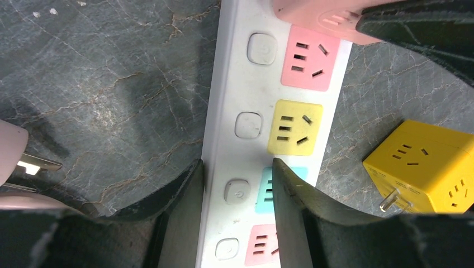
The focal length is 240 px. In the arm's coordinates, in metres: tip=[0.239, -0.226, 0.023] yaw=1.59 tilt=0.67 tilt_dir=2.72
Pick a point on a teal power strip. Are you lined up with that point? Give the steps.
Teal power strip: pixel (264, 206)
Going straight down, the gripper lands at: (237, 164)
Offset right in the picture: about 0.015 m
Offset up in the picture: about -0.028 m
Picture right, in the arm's axes = (cos(yaw), sin(yaw)) = (cos(1.59), sin(1.59)) = (-0.019, 1.000)
Picture up, in the arm's axes = (-sin(yaw), cos(yaw)) = (-1.000, -0.019)
Move = offset right * picture right + offset up * picture up = 0.015 * (-0.019, 1.000) + (-0.028) * (-1.000, -0.019) = (0.028, 0.016) m
Target = tip + move = (0.239, -0.226) + (0.028, 0.016) = (0.267, -0.210) m
Distance to move = sqrt(0.028^2 + 0.016^2) = 0.032 m
Lined up (within 0.02 m)? 0.032 >= 0.02, so no
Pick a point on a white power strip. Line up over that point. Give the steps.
White power strip: pixel (247, 89)
Going straight down, the gripper lands at: (237, 164)
Offset right in the picture: about 0.003 m
Offset up in the picture: about 0.047 m
Picture right, in the arm's axes = (cos(yaw), sin(yaw)) = (cos(1.59), sin(1.59)) = (-0.019, 1.000)
Picture up, in the arm's axes = (-sin(yaw), cos(yaw)) = (-1.000, -0.019)
Move = offset right * picture right + offset up * picture up = 0.003 * (-0.019, 1.000) + 0.047 * (-1.000, -0.019) = (-0.047, 0.002) m
Target = tip + move = (0.239, -0.226) + (-0.047, 0.002) = (0.192, -0.224) m
Distance to move = sqrt((-0.047)^2 + 0.002^2) = 0.047 m
Lined up already (within 0.02 m)? 0.047 >= 0.02, so no
